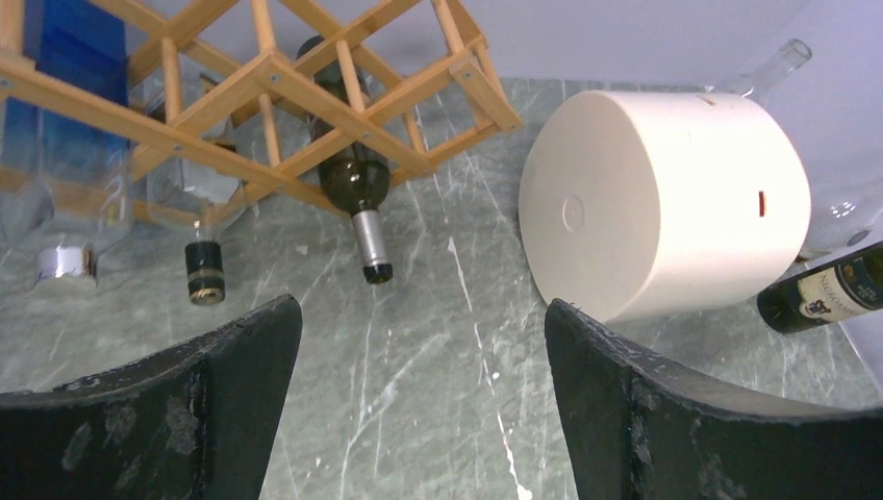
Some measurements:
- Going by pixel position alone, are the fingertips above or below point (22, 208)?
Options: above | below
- below
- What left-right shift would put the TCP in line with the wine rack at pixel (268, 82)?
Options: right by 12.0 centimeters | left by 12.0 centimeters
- left by 12.0 centimeters
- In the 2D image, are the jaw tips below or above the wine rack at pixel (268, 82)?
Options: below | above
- below
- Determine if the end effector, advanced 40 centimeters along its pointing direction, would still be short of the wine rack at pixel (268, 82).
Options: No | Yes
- No
